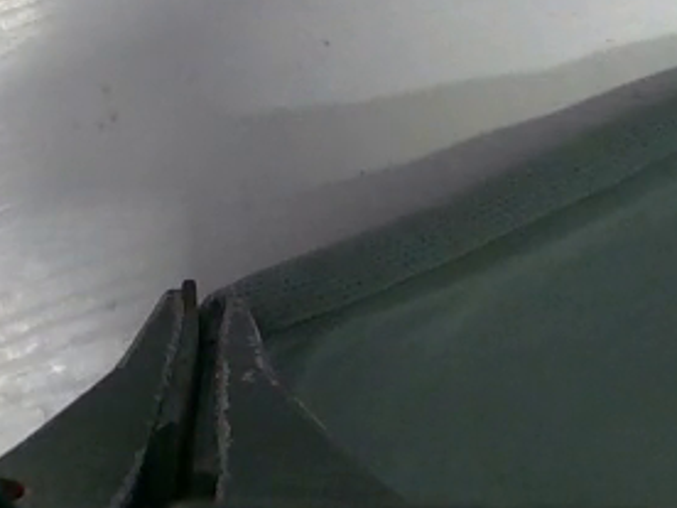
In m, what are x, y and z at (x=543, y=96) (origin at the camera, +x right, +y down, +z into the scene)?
(0.043, -0.033, 0.205)

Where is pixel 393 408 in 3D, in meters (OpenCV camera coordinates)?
(0.012, 0.035, 0.221)

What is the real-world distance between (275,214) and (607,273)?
0.078m

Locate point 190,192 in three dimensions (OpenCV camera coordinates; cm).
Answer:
(-3.0, -1.3, 19.4)

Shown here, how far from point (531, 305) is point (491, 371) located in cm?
1.8

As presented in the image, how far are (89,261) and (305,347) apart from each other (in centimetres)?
5.1

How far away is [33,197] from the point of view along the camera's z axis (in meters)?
0.186

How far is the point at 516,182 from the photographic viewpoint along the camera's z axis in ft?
0.688

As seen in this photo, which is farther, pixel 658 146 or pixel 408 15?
pixel 658 146

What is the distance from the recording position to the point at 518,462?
0.233 metres

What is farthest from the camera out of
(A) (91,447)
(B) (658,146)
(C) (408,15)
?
(B) (658,146)

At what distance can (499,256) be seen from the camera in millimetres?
215

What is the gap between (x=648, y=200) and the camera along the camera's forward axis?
219 millimetres

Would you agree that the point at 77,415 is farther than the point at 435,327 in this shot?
No

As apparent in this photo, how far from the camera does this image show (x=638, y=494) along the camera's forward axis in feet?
0.799

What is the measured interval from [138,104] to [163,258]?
1.29 inches

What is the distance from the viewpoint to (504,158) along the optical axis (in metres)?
0.207

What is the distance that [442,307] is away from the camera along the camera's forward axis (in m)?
0.216

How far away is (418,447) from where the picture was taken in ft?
0.740

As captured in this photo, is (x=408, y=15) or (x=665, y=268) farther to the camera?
(x=665, y=268)

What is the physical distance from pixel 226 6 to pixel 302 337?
2.86 inches

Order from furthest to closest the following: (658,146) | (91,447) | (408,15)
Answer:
1. (658,146)
2. (408,15)
3. (91,447)

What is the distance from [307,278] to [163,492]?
0.126 meters
